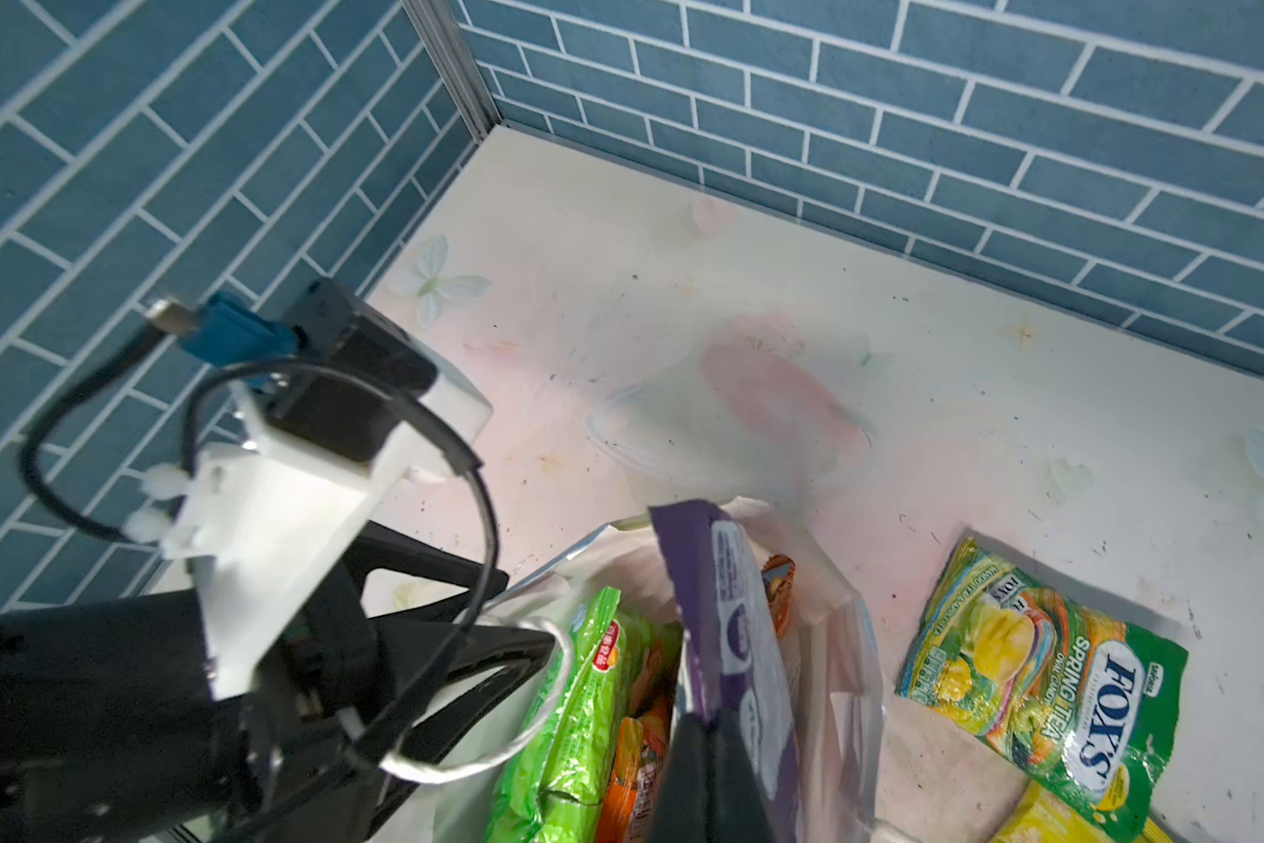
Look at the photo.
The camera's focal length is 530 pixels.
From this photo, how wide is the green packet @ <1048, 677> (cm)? About 11.7 centimeters
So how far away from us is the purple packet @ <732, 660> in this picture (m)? About 0.095 meters
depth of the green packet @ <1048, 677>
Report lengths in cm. About 37.7 centimeters
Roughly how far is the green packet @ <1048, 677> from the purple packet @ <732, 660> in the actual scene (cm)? About 39.3 centimeters
